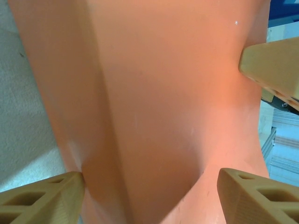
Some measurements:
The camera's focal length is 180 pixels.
1. How far off is the paper at <154, 103> from whoever took this picture?
Options: 0.069 meters | 0.048 meters | 0.100 meters | 0.033 meters
0.069 meters
2. The spot at <213, 89> is how far from the camera?
Options: 0.096 meters | 0.162 meters
0.096 meters
3. What's the z-distance of the spot at <224, 146> from the camera?
Options: 0.117 meters | 0.240 meters
0.117 meters
4. Roughly how much farther back than the spot at <122, 77> is the spot at <22, 171>?
Options: 0.038 meters | 0.026 meters
0.038 meters
5. Give me the range from the camera to the spot at <262, 79>.
Options: 0.108 meters | 0.060 meters
0.108 meters
